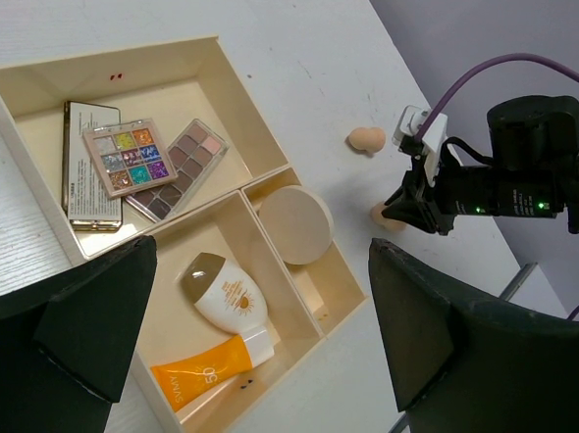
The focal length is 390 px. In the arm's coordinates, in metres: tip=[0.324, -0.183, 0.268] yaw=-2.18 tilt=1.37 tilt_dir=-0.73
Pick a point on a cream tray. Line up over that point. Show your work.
Cream tray: pixel (178, 82)
Going straight down, the gripper lands at: (123, 324)
Error right in the image ≈ 0.012 m
Error up in the image ≈ 0.277 m
Image right, in the arm's axes = (cos(yaw), sin(yaw)) = (cos(-2.18), sin(-2.18)) = (-0.572, -0.820)
Image up, in the arm's axes = (-sin(yaw), cos(yaw)) = (0.820, -0.572)
Move = error right × image right + error up × image up = 0.012 × (-0.572, -0.820) + 0.277 × (0.820, -0.572) = (0.220, -0.168) m
New position = tip + move = (0.324, -0.183) + (0.220, -0.168) = (0.544, -0.351) m
Distance to move = √(0.220² + (-0.168)²) = 0.277 m
Lined up already (within 0.02 m)? 0.277 ≥ 0.02, so no
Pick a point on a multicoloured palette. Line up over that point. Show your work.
Multicoloured palette: pixel (131, 163)
Going straight down, the gripper lands at: (123, 324)
Error right in the image ≈ -0.023 m (as if seen from straight overhead; perspective puts the point's pixel right of the landing spot)
Error up in the image ≈ 0.148 m
Image right, in the arm's axes = (cos(yaw), sin(yaw)) = (cos(-2.18), sin(-2.18)) = (-0.572, -0.820)
Image up, in the arm's axes = (-sin(yaw), cos(yaw)) = (0.820, -0.572)
Move = error right × image right + error up × image up = -0.023 × (-0.572, -0.820) + 0.148 × (0.820, -0.572) = (0.135, -0.066) m
New position = tip + move = (0.324, -0.183) + (0.135, -0.066) = (0.459, -0.249) m
Distance to move = √(0.135² + (-0.066)²) = 0.150 m
Lined up already (within 0.02 m)? 0.150 ≥ 0.02, so no
